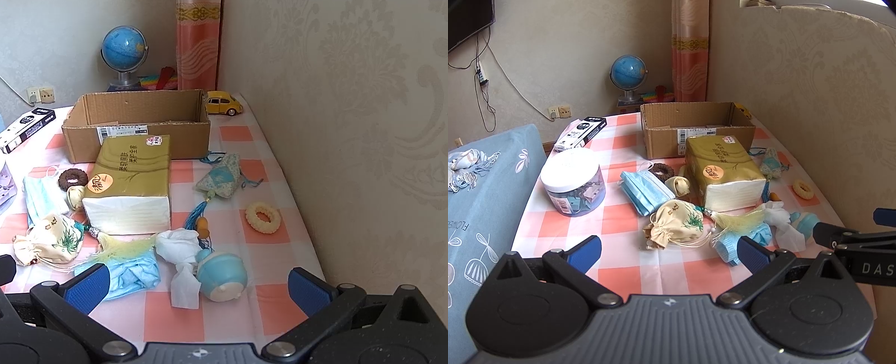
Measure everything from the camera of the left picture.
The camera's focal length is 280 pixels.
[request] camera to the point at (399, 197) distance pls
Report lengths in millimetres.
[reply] 196 mm
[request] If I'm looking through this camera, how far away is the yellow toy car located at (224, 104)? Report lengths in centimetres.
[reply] 55.8 cm
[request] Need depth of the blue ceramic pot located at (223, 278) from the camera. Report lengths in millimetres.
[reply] 230 mm
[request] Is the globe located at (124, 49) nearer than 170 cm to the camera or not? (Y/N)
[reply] Y
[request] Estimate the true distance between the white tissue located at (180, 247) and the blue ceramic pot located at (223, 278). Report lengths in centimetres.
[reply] 5.7 cm
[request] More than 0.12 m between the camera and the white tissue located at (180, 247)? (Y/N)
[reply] Y
